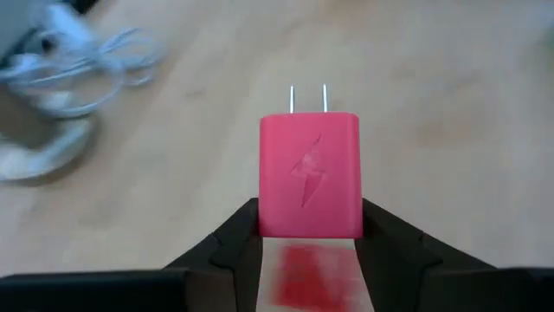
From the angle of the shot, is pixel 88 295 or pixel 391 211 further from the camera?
pixel 391 211

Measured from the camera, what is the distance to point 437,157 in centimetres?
24.6

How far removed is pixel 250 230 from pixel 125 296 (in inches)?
1.72

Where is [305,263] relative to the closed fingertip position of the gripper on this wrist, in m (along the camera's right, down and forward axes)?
(0.010, 0.060, 0.102)

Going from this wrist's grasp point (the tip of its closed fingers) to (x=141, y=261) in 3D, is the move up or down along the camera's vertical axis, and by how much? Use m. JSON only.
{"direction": "down", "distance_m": 0.061}

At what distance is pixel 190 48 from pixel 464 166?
307 millimetres

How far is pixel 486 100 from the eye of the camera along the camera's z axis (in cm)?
27.1

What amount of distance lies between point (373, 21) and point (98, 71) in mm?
320

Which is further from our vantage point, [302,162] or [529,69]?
[529,69]

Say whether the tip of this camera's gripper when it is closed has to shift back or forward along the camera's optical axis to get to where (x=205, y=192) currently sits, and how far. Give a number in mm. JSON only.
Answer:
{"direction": "forward", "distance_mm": 132}

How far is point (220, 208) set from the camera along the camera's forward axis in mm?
235

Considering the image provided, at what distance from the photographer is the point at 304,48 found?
0.314 m

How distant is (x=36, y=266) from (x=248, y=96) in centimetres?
23.0

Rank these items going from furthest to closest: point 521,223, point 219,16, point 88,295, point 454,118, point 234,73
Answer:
point 219,16
point 234,73
point 454,118
point 521,223
point 88,295

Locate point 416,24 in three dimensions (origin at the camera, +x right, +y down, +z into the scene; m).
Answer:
(0.160, -0.156, 0.324)

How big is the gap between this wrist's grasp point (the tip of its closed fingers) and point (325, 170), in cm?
3.1

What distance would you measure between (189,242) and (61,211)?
0.120 metres

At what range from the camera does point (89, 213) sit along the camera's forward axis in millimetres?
238

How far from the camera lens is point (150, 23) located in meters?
0.346

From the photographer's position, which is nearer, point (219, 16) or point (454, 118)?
point (454, 118)

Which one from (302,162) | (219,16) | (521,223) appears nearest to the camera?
(302,162)

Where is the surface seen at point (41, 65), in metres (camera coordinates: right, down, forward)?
(-0.252, -0.099, 0.293)

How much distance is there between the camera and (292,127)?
8.7 cm

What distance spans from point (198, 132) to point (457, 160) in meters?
0.237

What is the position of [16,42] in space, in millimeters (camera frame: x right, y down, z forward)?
(-296, -131, 314)

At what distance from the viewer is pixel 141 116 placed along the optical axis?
28.2 cm

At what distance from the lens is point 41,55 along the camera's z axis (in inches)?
12.15
